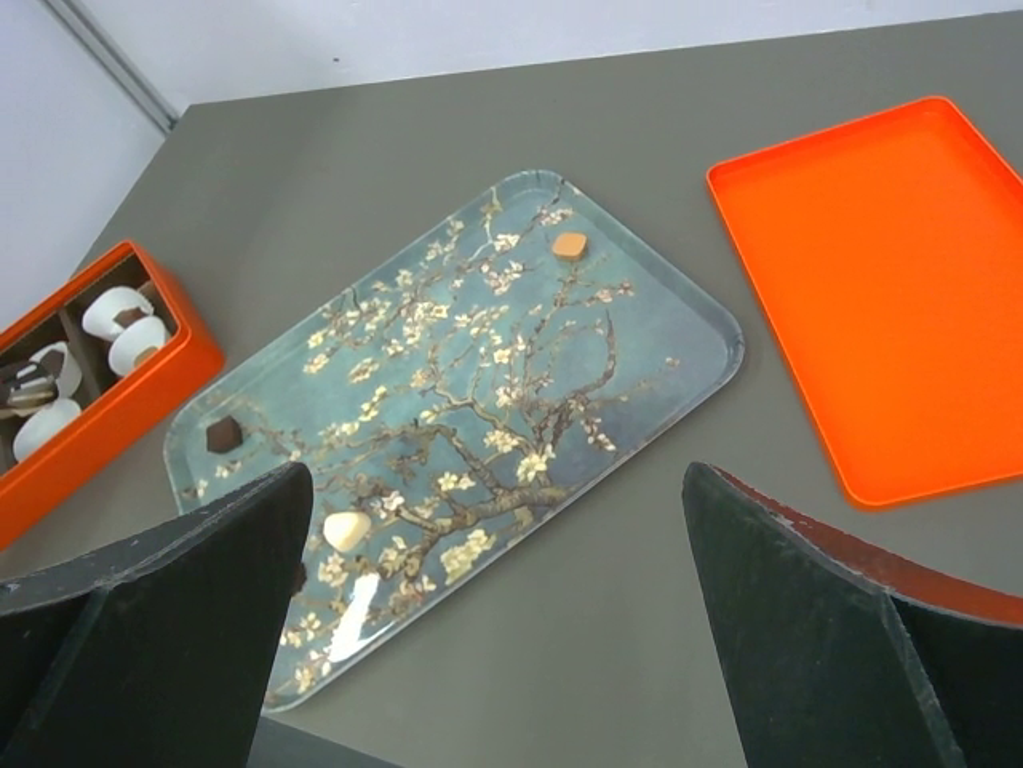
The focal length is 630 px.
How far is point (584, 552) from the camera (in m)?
0.425
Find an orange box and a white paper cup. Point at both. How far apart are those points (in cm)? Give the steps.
Orange box: at (122, 408), depth ~ 57.8 cm
White paper cup: at (147, 335), depth ~ 64.1 cm
Difference in the image plane ~ 7.5 cm
Depth difference = 64.1 - 57.8 = 6.3 cm
Straight-line distance = sqrt(difference in the image plane**2 + depth difference**2) = sqrt(7.5**2 + 6.3**2) = 9.8 cm
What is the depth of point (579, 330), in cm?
51.2
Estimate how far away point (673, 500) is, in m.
0.426
